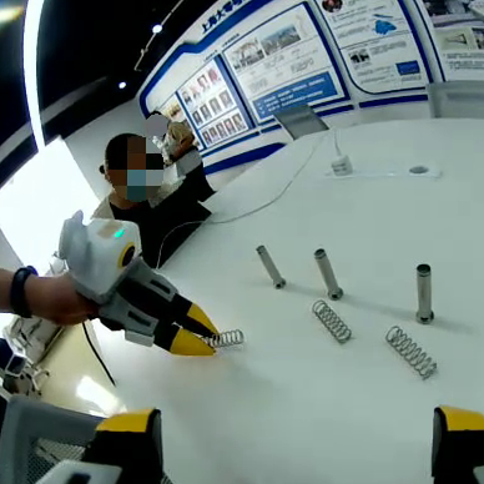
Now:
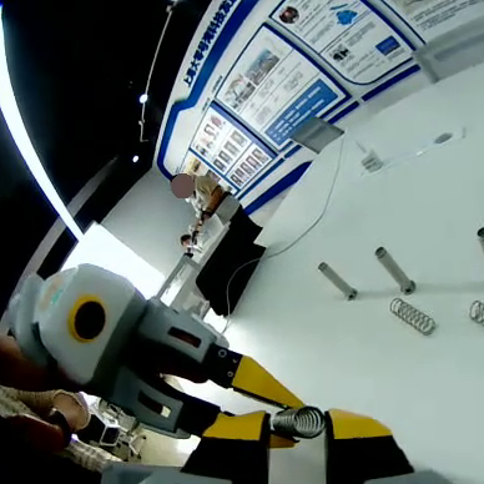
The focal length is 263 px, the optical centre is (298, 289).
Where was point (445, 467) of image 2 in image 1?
[333, 470]
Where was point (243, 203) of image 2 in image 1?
[205, 162]
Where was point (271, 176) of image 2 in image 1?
[241, 145]
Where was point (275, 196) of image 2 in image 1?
[236, 165]
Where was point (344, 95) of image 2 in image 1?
[344, 95]
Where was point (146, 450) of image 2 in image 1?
[47, 388]
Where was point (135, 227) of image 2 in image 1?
[95, 153]
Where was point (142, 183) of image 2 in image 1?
[118, 112]
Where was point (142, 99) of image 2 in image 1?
[155, 29]
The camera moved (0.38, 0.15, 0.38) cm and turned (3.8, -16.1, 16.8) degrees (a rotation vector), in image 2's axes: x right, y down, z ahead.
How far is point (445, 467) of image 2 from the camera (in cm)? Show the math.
Same point in image 1: (333, 470)
Lens distortion: too large to triangulate
Depth by eye ≈ 12.0 cm
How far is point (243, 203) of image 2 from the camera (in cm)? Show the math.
Same point in image 1: (205, 162)
Lens distortion: too large to triangulate
Depth by eye ≈ 386.5 cm
